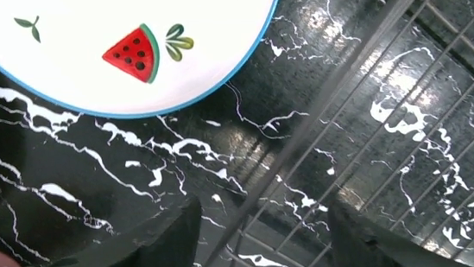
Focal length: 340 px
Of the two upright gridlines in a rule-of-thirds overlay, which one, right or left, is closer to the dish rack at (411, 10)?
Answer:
right
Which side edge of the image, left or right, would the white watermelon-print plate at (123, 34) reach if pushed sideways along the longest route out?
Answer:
right
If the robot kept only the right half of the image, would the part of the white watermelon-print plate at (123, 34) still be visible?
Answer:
no
